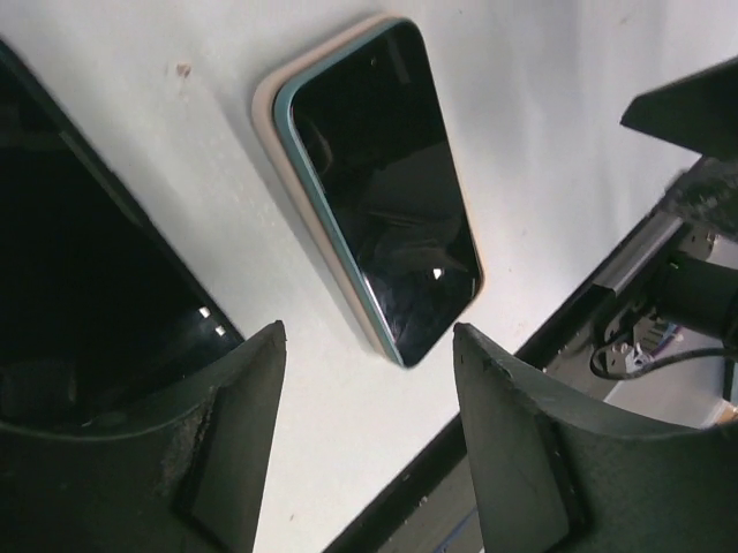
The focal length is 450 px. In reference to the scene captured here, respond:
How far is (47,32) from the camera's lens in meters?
0.120

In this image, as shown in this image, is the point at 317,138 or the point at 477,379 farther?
the point at 317,138

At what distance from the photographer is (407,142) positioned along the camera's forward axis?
18.2 cm

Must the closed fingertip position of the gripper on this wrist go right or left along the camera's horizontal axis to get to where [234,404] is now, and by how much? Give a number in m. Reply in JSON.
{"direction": "left", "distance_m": 0.028}

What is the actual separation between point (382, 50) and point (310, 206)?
63 millimetres

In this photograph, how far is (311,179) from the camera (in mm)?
159

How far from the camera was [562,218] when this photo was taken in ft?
0.984

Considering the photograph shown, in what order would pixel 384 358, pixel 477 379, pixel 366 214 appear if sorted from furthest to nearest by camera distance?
pixel 384 358 → pixel 366 214 → pixel 477 379

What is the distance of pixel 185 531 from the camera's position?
7.4 centimetres

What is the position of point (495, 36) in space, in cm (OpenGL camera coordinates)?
(5.8, 11.7, -21.4)

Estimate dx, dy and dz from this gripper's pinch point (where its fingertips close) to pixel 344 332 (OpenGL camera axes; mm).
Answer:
(-12, -8, -68)

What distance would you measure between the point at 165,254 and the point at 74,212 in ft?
0.092

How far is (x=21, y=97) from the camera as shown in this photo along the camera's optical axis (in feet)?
0.374

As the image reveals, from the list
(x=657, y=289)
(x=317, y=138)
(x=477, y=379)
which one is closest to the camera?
(x=477, y=379)

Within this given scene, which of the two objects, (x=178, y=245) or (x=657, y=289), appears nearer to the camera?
(x=178, y=245)

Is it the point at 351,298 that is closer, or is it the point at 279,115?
the point at 279,115

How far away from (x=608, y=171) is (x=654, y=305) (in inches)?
6.39

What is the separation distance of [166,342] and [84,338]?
25mm

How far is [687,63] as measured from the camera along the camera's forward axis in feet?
1.097

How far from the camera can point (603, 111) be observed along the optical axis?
28.9 centimetres

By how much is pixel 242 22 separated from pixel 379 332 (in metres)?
0.135

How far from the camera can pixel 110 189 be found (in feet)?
0.433

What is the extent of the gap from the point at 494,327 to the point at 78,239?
0.235 metres

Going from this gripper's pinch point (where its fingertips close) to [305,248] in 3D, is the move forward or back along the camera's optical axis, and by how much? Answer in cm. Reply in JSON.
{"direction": "forward", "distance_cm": 4.0}

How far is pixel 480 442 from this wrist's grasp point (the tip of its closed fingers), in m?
0.052

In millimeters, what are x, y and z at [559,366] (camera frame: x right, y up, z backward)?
(150, -70, -361)

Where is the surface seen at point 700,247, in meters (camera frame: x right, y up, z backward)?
(0.327, 0.033, -0.445)
